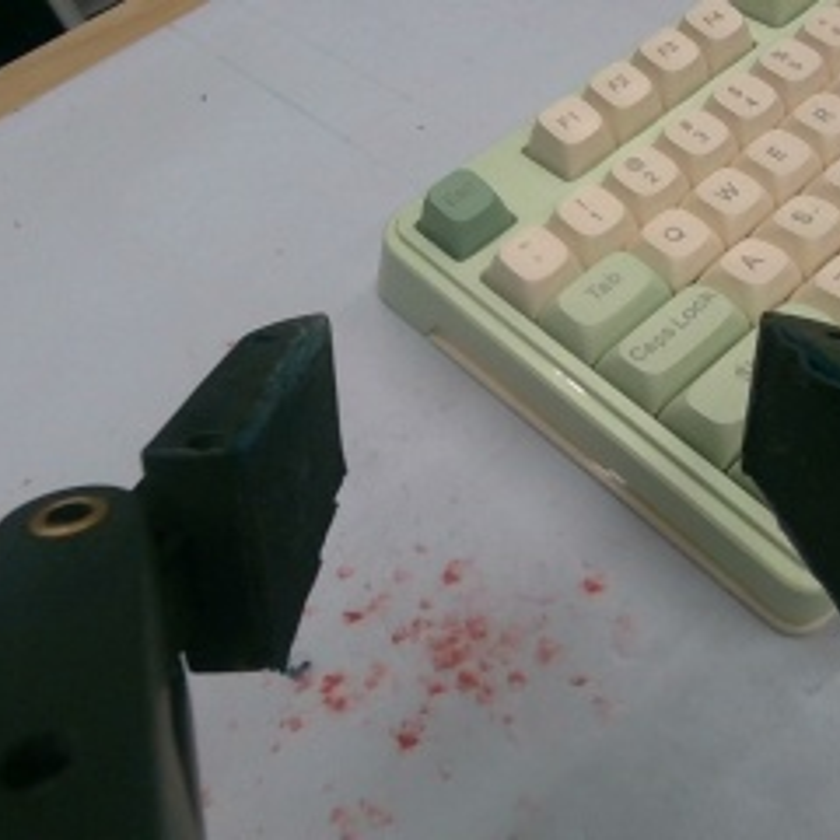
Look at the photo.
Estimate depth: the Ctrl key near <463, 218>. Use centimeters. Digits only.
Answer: 18.7
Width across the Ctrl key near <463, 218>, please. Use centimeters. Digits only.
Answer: 1.8
